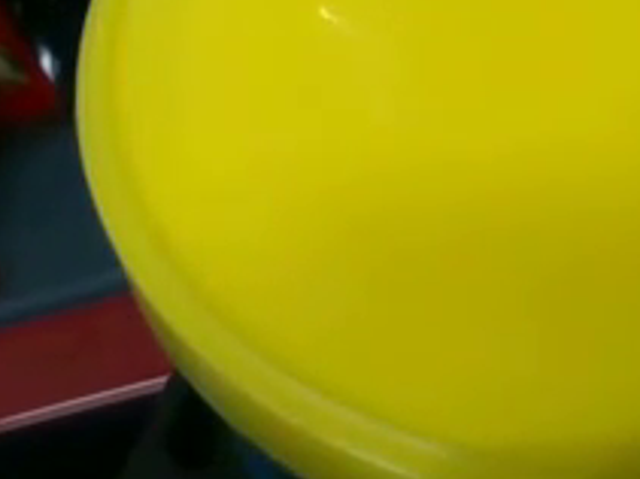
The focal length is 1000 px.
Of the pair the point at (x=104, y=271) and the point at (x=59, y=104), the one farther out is the point at (x=59, y=104).
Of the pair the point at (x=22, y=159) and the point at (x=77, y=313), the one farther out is the point at (x=22, y=159).
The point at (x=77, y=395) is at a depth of 40.0 cm.
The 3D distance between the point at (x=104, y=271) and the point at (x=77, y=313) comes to 1.9 cm.
